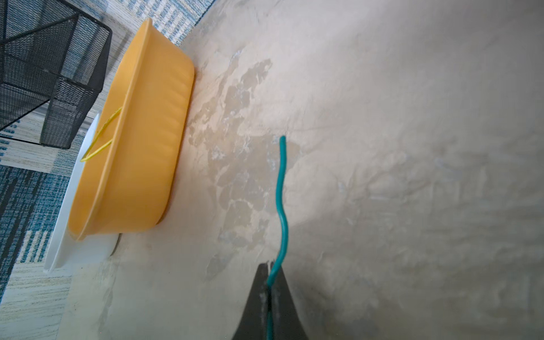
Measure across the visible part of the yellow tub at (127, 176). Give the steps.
Physical span ≈ 20.7 cm
Edges: (110, 233), (171, 42)
Span in pixels = sqrt((171 - 110)^2 + (233 - 42)^2) = 201 px
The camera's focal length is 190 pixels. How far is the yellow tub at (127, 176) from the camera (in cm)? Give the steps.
Distance = focal length * physical span / span in pixels = 190 * 20.7 / 201 = 19.6 cm
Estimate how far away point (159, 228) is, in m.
0.220
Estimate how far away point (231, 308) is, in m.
0.125
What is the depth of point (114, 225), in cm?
18.0
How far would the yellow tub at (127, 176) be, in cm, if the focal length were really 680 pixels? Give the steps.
Distance = focal length * physical span / span in pixels = 680 * 20.7 / 201 = 70.0 cm
